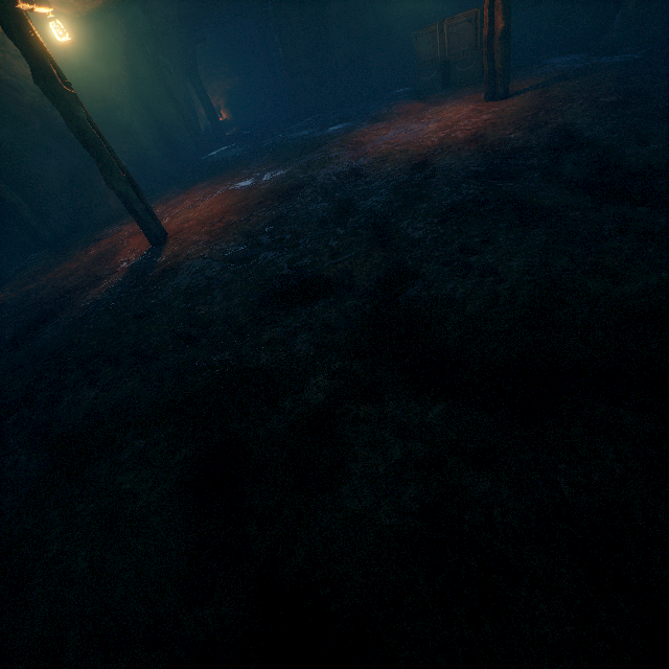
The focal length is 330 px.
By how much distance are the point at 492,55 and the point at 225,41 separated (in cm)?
1931

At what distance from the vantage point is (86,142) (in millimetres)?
6039

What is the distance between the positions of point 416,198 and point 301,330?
3.05 m

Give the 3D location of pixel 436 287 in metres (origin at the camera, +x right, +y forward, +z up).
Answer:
(1.04, 3.42, 0.48)

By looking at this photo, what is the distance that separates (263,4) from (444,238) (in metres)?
15.9

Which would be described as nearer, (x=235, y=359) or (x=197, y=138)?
(x=235, y=359)

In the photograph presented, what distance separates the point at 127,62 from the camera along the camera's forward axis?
516 inches

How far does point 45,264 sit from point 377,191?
345 inches

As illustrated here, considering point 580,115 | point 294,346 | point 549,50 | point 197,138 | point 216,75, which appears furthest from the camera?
point 216,75

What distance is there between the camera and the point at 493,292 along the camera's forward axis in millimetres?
3049

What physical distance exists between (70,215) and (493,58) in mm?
12915

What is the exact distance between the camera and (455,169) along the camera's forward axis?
18.4ft

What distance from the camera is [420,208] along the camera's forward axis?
486cm

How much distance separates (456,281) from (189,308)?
3.40 m

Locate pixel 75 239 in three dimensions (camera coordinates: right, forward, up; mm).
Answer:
(-7777, 10055, 2844)

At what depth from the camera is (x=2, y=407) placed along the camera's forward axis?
13.8ft

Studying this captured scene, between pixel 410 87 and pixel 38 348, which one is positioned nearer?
pixel 38 348

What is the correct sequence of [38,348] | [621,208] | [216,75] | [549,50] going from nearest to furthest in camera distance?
[621,208]
[38,348]
[549,50]
[216,75]

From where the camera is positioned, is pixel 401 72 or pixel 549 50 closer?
pixel 549 50

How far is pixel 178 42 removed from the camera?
1536 centimetres

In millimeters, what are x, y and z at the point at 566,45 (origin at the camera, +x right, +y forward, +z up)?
(7479, 10805, 9336)

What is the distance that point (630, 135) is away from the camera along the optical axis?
459cm

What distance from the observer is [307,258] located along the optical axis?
479cm
